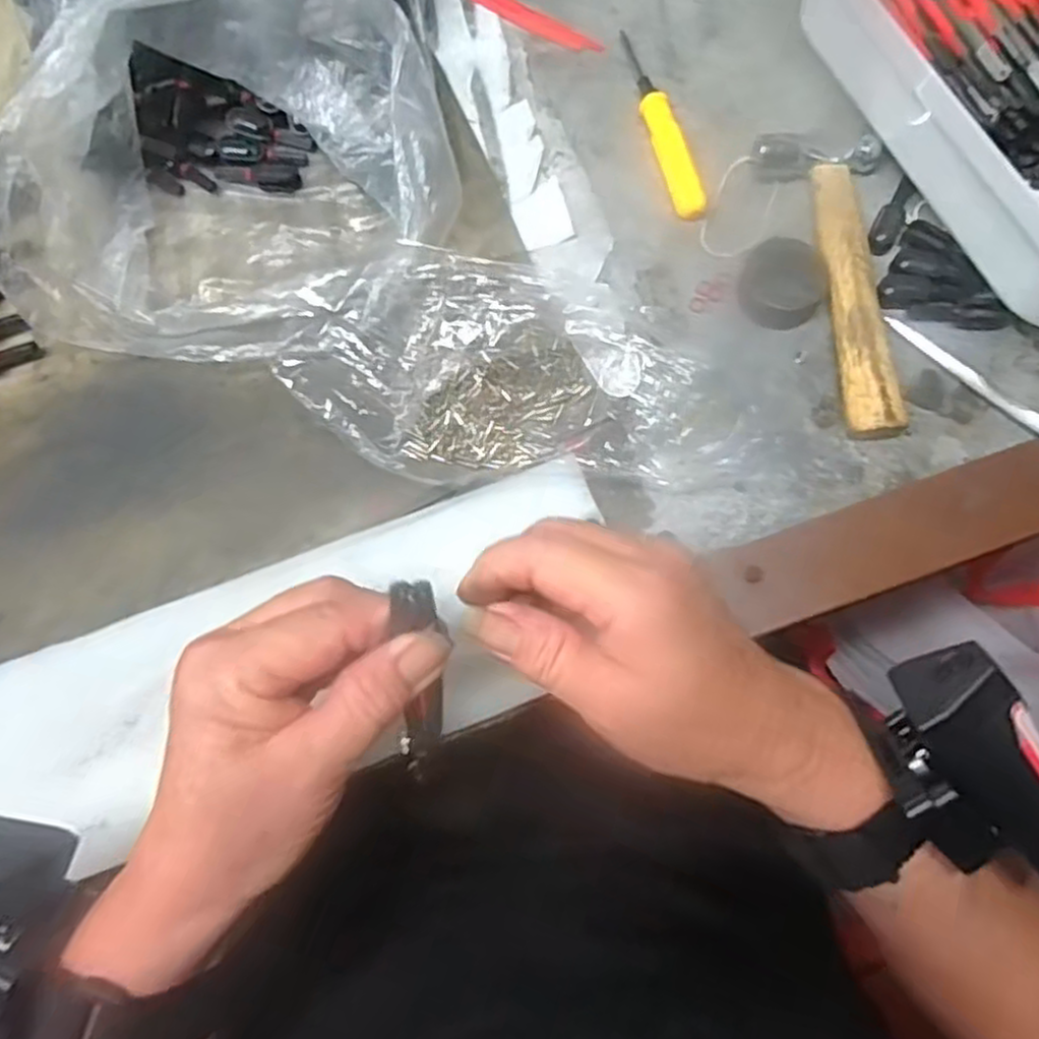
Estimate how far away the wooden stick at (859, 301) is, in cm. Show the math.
Edges: (818, 163), (881, 439)
Actual size across the line of sight ≈ 13.3 cm
Size in pixels = √((881 - 818)² + (439 - 163)²) = 283 px
Focal length ≈ 760 px
Distance = focal length × actual size / size in pixels = 760 × 13.3 / 283 = 35.7 cm
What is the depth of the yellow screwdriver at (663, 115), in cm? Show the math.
Edges: (624, 32), (693, 221)
Actual size across the line of sight ≈ 10.5 cm
Size in pixels = √((693 - 624)² + (221 - 32)²) = 201 px
Distance = focal length × actual size / size in pixels = 760 × 10.5 / 201 = 39.7 cm
